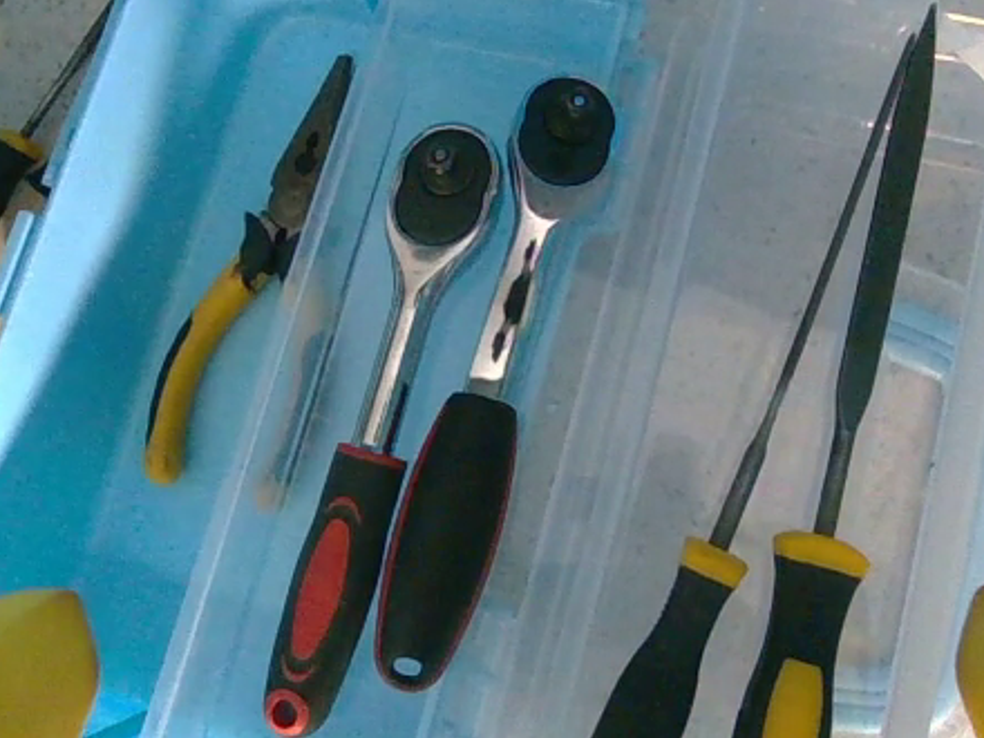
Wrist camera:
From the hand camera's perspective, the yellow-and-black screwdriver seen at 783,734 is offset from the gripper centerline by sixty-two millimetres down.
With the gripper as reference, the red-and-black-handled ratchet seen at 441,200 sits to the left.
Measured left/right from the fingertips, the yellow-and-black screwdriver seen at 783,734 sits forty-six millimetres to the right.
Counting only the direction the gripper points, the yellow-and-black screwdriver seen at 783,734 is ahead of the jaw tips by thirty-five millimetres.
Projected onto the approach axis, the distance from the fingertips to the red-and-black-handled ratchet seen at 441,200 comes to one hundred thirty-seven millimetres.
